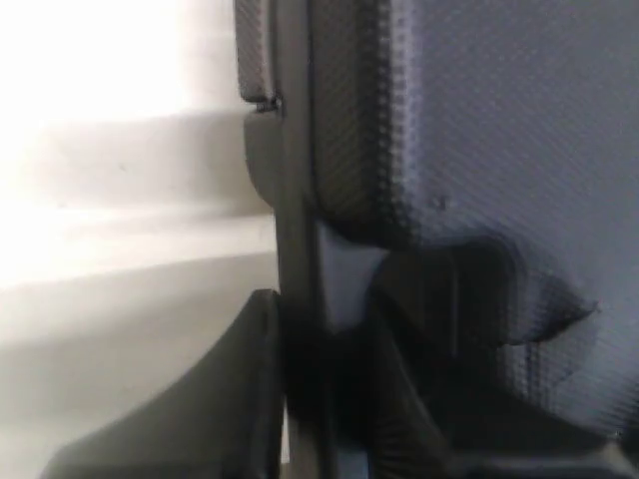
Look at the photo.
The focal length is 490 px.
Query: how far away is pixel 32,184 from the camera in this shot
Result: About 15.0 cm.
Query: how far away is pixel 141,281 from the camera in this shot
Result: About 16.4 cm.
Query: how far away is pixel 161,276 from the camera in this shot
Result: About 16.6 cm.
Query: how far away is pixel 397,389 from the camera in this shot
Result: About 7.4 cm.
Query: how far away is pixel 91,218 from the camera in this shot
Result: About 15.7 cm.
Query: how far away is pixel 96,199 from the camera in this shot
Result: About 15.7 cm.
